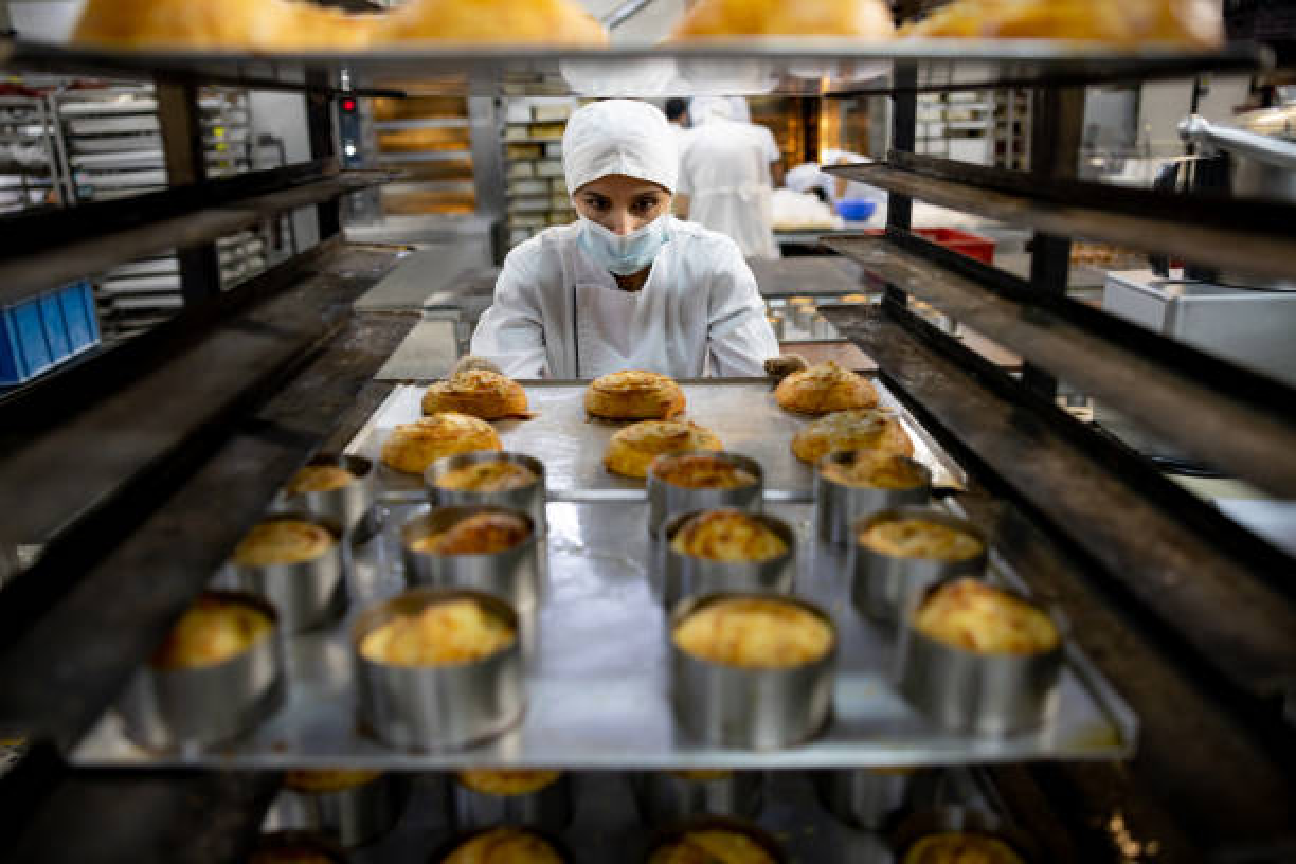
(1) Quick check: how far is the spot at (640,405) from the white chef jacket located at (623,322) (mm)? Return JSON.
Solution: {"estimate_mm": 424}
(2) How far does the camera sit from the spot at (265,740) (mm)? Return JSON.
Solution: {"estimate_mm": 774}
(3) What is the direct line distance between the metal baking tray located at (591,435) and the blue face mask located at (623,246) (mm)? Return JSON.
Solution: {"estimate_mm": 412}
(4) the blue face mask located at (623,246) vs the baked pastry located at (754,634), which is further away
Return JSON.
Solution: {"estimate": "blue face mask"}
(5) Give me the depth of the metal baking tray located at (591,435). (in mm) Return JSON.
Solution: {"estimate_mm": 1339}
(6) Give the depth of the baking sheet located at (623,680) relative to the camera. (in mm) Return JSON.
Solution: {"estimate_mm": 834}
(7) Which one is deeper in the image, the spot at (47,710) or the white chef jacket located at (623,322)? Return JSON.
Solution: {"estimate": "white chef jacket located at (623,322)"}
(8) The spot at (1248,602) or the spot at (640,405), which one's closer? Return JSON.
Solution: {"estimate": "spot at (1248,602)"}
